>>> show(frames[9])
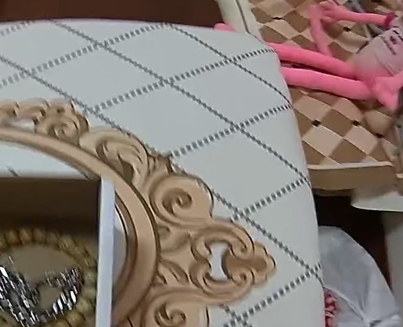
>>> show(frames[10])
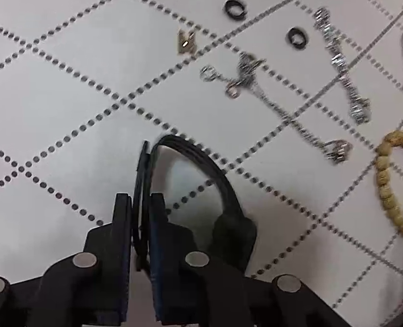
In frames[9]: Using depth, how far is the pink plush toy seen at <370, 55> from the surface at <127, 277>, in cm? 62 cm
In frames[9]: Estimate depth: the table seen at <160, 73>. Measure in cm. 29 cm
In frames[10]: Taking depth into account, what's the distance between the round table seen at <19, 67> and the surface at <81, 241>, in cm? 10 cm
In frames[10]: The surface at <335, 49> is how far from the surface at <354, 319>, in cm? 18 cm
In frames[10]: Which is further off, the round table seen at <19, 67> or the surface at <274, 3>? the surface at <274, 3>
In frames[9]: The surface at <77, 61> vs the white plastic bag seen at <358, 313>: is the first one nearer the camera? yes
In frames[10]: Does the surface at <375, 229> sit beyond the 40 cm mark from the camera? no
